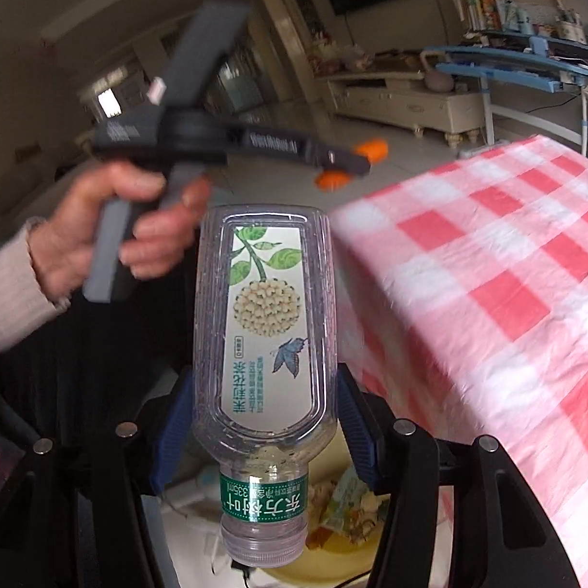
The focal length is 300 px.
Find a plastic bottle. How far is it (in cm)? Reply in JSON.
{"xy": [266, 349], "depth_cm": 10.4}
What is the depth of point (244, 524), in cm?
8.8
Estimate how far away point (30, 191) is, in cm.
149.7
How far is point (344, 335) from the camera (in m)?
0.41
